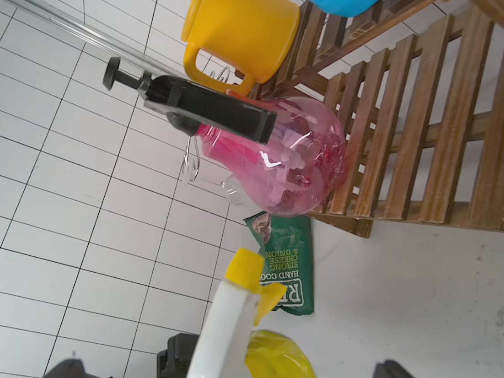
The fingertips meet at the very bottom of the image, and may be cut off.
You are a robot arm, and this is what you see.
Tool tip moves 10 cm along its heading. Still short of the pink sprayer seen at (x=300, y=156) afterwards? yes
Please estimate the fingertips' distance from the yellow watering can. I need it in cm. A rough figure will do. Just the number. 35
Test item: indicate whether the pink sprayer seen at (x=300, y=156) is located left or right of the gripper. right
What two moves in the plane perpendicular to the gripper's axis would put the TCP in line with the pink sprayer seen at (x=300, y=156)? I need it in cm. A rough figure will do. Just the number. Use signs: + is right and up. [8, -3]
